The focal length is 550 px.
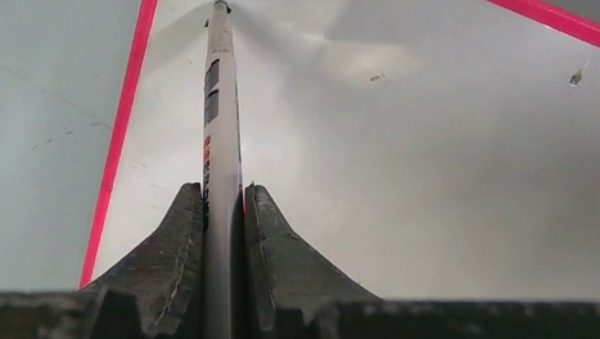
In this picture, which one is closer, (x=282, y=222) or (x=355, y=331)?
(x=355, y=331)

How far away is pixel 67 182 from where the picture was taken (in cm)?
37.7

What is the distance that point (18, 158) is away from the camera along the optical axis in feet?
1.229

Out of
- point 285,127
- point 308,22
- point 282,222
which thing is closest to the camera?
point 282,222

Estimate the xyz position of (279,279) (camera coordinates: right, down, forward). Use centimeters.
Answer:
(-0.3, 1.7, 8.6)

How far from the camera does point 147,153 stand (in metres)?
0.232

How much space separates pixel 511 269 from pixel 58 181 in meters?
0.294

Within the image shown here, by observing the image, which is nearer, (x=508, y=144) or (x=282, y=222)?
(x=282, y=222)

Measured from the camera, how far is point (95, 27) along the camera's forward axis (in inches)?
15.72

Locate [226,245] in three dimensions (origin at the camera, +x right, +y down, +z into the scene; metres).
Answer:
(-0.016, 0.016, 0.116)

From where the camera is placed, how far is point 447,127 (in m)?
0.205

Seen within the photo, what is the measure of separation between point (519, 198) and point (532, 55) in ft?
0.186

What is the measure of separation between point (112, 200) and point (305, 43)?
0.121m

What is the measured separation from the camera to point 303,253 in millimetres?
98

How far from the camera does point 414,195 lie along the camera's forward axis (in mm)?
223

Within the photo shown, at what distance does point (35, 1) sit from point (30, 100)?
3.13 inches

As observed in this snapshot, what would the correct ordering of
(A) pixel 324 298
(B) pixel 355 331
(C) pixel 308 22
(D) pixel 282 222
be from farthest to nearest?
(C) pixel 308 22, (D) pixel 282 222, (A) pixel 324 298, (B) pixel 355 331

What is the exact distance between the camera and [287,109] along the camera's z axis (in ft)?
0.695

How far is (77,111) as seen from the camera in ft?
1.270

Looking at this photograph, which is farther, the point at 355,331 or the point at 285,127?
the point at 285,127

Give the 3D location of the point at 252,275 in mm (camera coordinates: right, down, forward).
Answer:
(-9, 19, 98)

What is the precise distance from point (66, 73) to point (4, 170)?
83mm

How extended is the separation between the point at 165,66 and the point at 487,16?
0.377 ft
